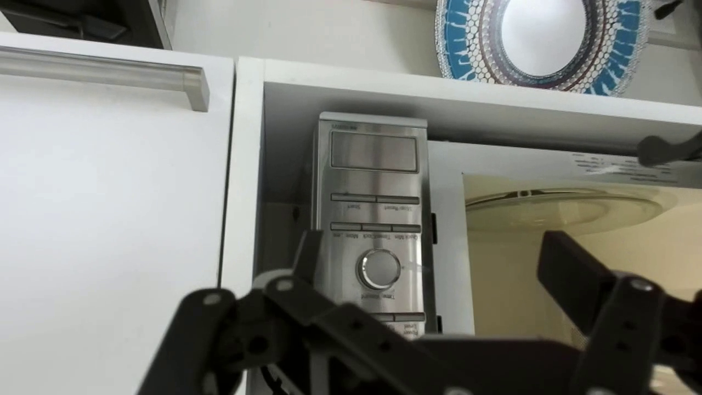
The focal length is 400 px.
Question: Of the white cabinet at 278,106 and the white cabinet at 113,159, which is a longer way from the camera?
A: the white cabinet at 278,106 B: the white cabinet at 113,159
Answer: A

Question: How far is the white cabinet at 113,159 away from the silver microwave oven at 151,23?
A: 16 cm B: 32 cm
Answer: B

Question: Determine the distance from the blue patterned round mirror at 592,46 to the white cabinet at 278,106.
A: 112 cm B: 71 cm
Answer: B

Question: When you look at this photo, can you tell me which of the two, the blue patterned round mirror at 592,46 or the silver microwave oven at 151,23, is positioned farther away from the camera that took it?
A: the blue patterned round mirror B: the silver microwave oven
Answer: A

